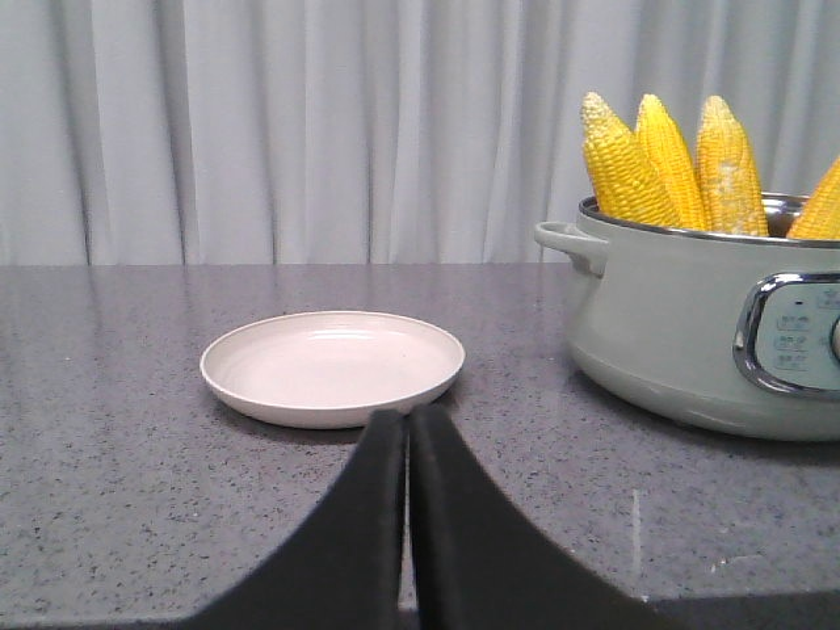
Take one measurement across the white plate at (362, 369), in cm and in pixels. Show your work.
Physical span: about 18.5 cm
Edge pixels: (201, 369), (460, 369)
Span in pixels = 460 - 201 = 259 px
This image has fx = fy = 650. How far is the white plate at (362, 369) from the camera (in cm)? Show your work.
Distance = focal length * physical span / span in pixels = 650 * 18.5 / 259 = 46.4 cm
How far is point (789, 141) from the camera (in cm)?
87.3
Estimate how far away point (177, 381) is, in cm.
50.5
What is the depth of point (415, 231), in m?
0.88
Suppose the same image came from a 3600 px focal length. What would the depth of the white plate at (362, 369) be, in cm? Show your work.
Distance = focal length * physical span / span in pixels = 3600 * 18.5 / 259 = 257.1 cm
